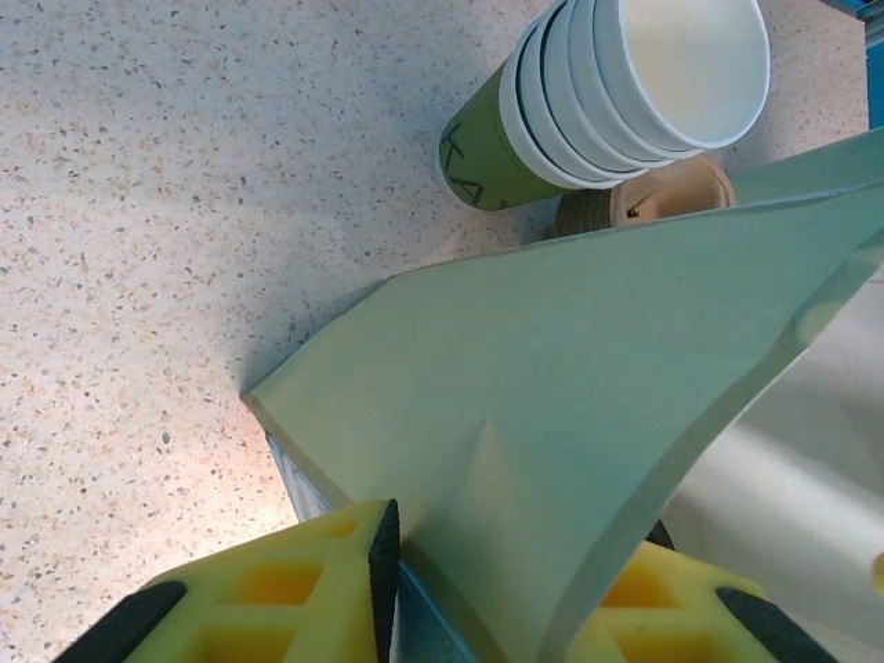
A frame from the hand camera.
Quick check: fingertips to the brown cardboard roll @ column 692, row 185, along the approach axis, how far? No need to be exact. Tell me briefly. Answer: 0.28 m forward.
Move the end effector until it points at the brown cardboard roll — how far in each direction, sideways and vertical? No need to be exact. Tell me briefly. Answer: Translate 0.15 m to the right and 0.00 m up.
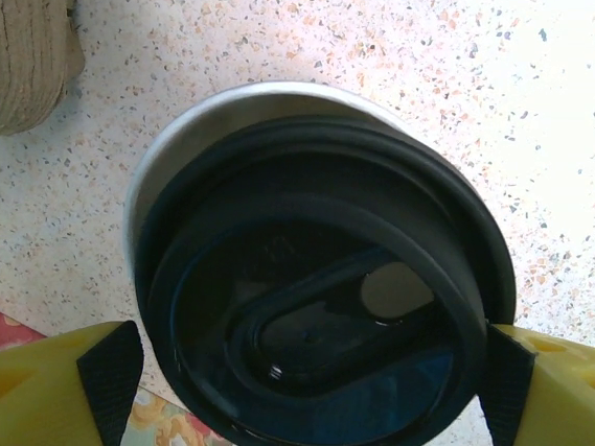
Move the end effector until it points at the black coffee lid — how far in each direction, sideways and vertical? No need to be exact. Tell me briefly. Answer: Translate 0.00 m to the right and 0.02 m up.
